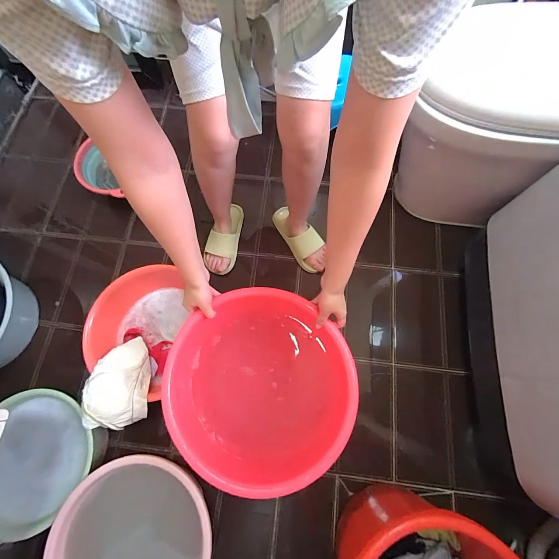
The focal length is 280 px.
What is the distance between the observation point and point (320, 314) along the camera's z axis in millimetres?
541

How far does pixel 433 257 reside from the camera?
962mm

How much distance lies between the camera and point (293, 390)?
592 mm

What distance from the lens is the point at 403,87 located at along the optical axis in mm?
244

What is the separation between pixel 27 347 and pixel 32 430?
30.4 centimetres

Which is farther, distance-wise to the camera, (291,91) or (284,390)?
(284,390)

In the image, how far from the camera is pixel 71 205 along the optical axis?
104.0 centimetres

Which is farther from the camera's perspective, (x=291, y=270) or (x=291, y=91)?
(x=291, y=270)

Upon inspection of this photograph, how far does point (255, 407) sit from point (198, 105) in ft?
1.972

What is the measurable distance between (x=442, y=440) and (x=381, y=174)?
1056 millimetres

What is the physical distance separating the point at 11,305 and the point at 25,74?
1.148 metres

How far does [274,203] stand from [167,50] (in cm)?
77.7

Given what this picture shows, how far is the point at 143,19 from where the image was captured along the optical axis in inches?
7.77

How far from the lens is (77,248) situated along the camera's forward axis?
1.071 m

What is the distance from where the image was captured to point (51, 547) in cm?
60.5

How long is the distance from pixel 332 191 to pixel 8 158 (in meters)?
1.375

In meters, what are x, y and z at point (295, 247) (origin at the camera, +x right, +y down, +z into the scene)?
(0.051, -0.104, 0.926)

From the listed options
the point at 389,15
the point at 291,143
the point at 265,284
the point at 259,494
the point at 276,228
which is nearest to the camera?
the point at 389,15

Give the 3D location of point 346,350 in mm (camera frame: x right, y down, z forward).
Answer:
(130, 138, 544)

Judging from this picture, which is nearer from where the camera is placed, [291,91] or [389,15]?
[389,15]

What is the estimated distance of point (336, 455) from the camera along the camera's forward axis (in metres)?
0.487

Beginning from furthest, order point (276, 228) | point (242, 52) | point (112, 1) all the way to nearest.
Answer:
point (276, 228)
point (242, 52)
point (112, 1)

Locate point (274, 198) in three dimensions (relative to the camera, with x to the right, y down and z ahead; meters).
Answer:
(-0.016, -0.287, 1.000)
